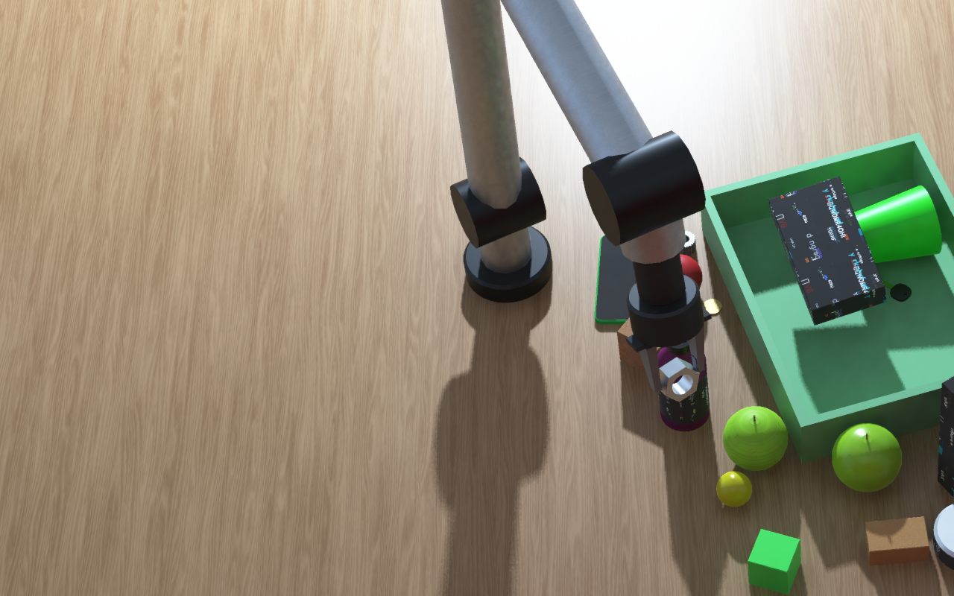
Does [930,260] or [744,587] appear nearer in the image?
[744,587]

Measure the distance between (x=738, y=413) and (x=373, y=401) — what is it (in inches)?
18.68

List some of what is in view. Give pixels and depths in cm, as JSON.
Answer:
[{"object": "key", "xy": [898, 291], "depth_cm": 317.9}, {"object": "nut", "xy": [684, 384], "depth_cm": 267.2}]

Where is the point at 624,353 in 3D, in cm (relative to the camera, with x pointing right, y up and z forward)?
(18.6, -7.0, 315.1)

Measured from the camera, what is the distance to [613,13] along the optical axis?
3.570 meters

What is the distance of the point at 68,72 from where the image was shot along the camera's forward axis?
3624 mm

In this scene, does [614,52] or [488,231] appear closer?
[488,231]

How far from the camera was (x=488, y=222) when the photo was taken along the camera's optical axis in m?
3.138

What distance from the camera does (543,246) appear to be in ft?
10.695

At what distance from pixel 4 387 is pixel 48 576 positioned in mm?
313

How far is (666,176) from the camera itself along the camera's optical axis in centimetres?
247.3

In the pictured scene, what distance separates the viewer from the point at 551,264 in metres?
3.260

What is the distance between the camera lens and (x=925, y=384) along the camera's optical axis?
2.997 m

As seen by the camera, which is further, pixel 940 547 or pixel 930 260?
pixel 930 260

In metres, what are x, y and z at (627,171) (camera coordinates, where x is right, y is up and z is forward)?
(0.149, 0.125, 2.472)

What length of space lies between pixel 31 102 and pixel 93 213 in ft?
0.827

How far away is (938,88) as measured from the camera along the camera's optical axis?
3404 mm

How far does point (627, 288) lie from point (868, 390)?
1.135 ft
